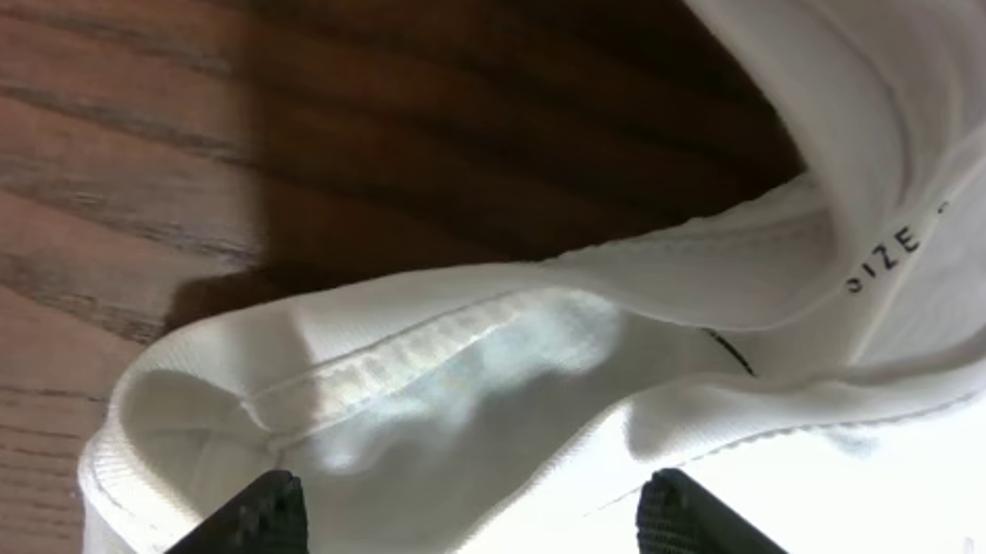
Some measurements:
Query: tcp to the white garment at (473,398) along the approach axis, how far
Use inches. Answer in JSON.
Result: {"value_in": 0.7}
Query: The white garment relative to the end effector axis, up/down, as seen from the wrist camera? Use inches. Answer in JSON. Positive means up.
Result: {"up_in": 0.2}
